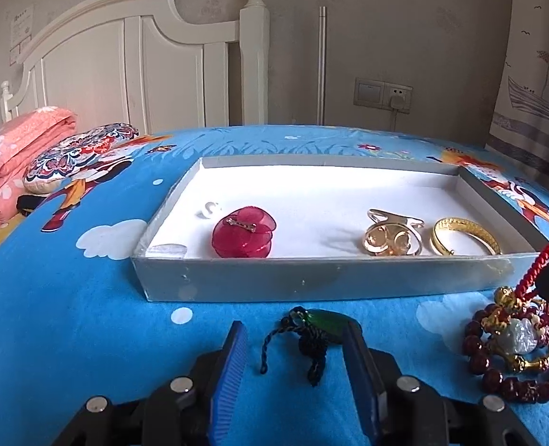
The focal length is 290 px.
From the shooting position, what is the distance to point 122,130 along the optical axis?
0.724 m

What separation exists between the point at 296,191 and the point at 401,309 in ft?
0.510

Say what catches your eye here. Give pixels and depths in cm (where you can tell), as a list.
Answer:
- dark red bead bracelet (515, 353)
- red flower brooch (244, 238): 18.0 cm
- green pendant (327, 319): 14.2 cm
- shallow grey tray (296, 277): 15.0 cm
- gold ring-shaped ornament (391, 239)
- folded pink quilt (5, 167)

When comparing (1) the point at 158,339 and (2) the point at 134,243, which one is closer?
(1) the point at 158,339

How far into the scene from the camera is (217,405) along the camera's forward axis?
0.067 meters

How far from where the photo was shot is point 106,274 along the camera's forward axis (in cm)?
18.7

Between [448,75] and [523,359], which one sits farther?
[448,75]

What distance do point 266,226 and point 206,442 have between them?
146 millimetres

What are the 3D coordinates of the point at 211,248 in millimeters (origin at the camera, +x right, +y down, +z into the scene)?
(-44, 18, 203)

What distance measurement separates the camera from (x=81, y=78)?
2.989ft

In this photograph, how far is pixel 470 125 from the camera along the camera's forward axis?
2.486 feet

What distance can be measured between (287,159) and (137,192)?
6.79 inches

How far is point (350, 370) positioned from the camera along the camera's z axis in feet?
0.310

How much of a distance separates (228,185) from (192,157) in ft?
0.511

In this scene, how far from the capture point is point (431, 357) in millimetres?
123

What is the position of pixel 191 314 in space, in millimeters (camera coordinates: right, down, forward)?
(-48, 50, 155)

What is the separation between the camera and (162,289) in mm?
156

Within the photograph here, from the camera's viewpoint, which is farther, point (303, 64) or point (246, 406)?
point (303, 64)
